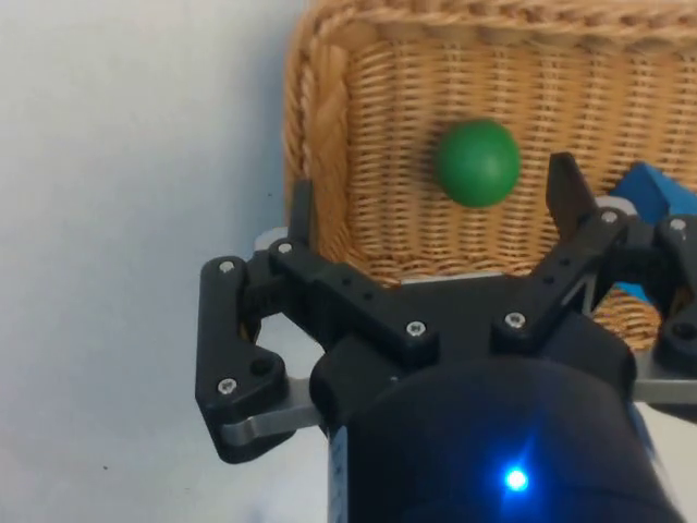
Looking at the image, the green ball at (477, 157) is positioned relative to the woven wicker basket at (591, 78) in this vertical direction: down.
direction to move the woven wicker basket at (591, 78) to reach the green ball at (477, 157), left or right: left
